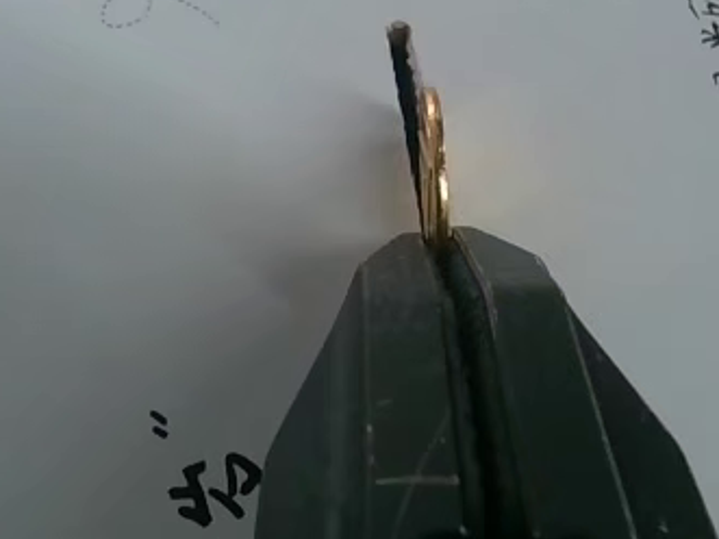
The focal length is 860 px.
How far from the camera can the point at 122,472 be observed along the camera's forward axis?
0.320ft

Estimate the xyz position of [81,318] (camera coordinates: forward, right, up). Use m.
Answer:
(0.104, -0.033, -0.006)

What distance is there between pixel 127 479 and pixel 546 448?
0.172 feet

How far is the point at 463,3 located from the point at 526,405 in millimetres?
84

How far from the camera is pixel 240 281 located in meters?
0.110

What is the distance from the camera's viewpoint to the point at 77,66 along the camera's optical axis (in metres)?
0.122

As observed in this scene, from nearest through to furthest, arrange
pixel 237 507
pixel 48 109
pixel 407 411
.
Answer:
pixel 407 411 → pixel 237 507 → pixel 48 109

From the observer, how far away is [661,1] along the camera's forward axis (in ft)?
0.452

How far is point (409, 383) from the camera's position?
0.066m

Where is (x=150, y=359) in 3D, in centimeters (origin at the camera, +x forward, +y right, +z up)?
(10.3, -2.5, -1.0)

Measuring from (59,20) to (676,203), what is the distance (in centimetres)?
9.3

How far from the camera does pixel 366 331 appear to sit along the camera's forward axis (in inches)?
2.81

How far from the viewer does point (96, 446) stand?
0.323ft

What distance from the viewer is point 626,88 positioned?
0.418 ft

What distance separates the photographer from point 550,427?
6.6cm

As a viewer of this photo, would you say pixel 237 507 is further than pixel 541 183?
No

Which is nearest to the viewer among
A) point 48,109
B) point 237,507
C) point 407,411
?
point 407,411

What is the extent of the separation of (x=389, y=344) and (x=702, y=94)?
8.4cm

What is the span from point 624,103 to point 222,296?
6.5 cm

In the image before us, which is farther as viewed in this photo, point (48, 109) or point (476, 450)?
point (48, 109)

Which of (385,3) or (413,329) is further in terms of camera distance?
(385,3)

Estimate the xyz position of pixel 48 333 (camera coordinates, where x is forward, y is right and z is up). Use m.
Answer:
(0.103, -0.037, -0.007)
